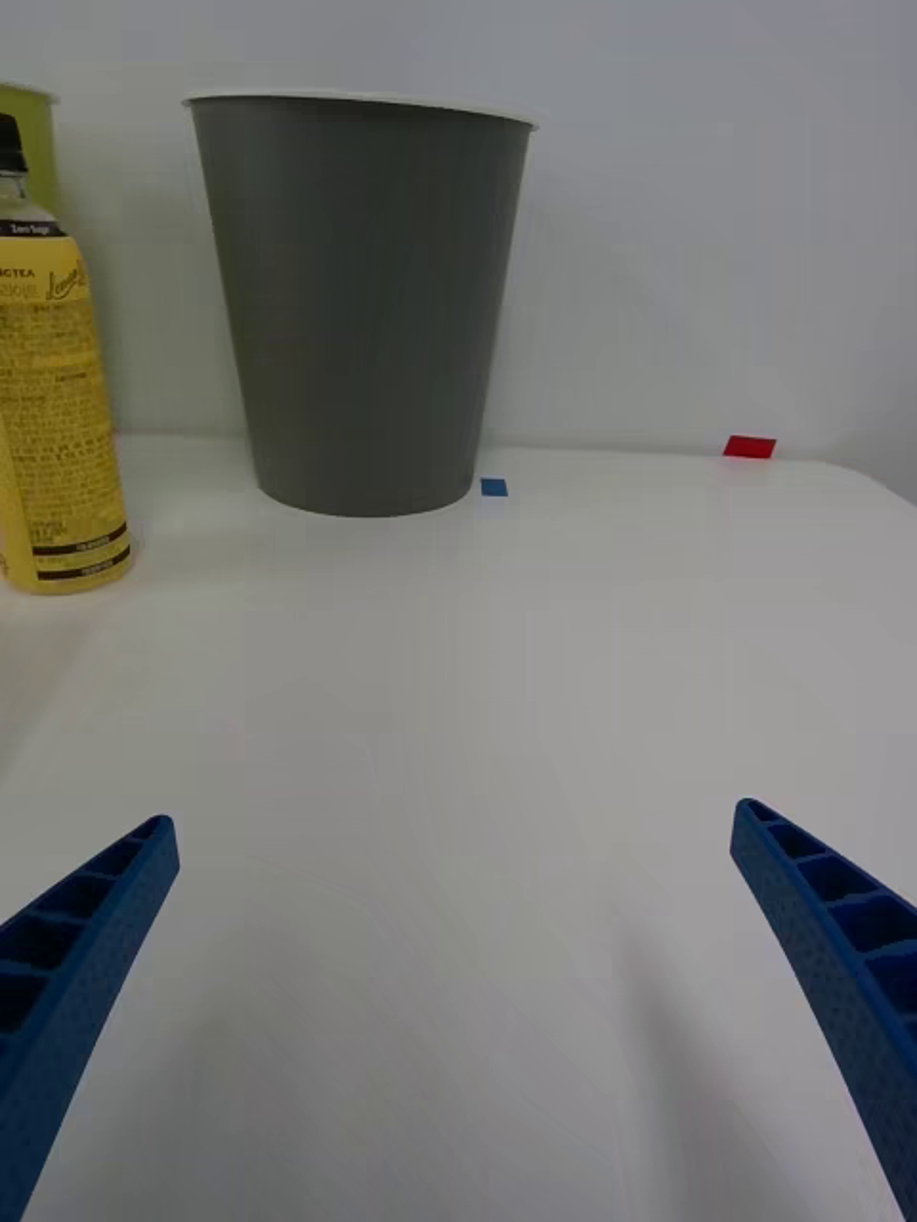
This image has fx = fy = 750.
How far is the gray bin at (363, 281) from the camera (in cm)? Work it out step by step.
True size ≈ 22.8 cm
Edge pixels: (320, 510), (362, 98)
Size in pixels = √((362 - 320)² + (510 - 98)²) = 414 px
Depth = focal length · true size / size in pixels = 750 · 22.8 / 414 = 41.3 cm
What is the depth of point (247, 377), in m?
0.476
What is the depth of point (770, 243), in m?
0.583
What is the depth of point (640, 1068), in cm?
18.6
